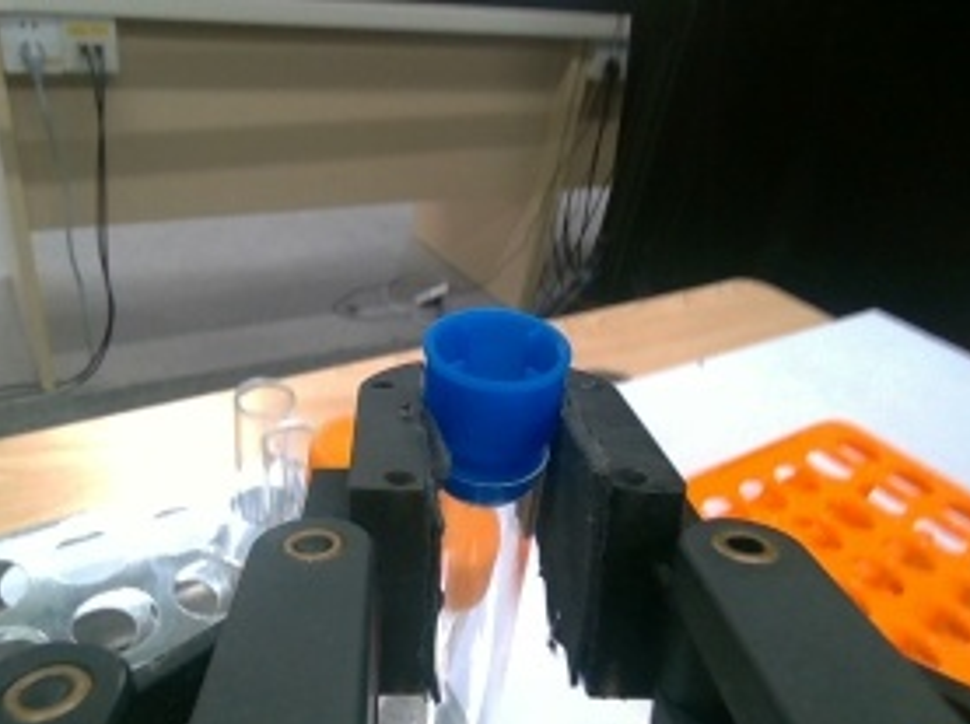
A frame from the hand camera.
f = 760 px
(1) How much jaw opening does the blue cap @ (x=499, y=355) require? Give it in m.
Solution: 0.017 m
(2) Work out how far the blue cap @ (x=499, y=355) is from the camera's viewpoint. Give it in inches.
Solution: 4.5 in
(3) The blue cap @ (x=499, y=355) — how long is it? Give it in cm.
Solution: 2.8 cm
